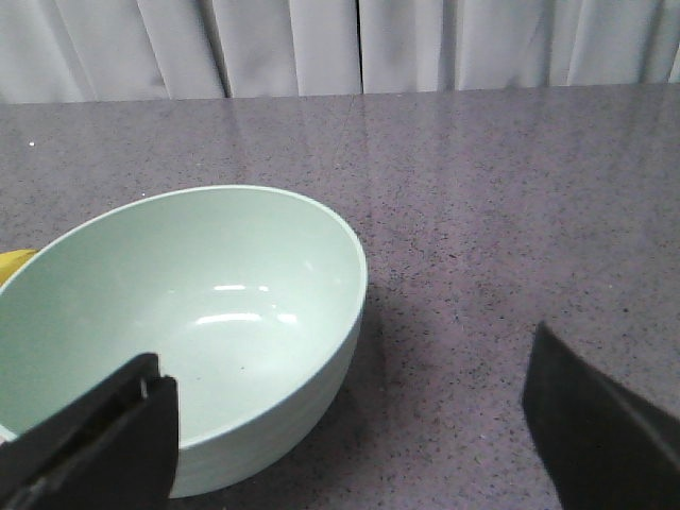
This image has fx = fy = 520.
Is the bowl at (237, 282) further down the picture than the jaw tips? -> No.
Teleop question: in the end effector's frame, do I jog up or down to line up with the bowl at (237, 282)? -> The gripper should go down.
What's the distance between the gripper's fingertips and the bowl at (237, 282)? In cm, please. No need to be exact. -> The gap is 26 cm.
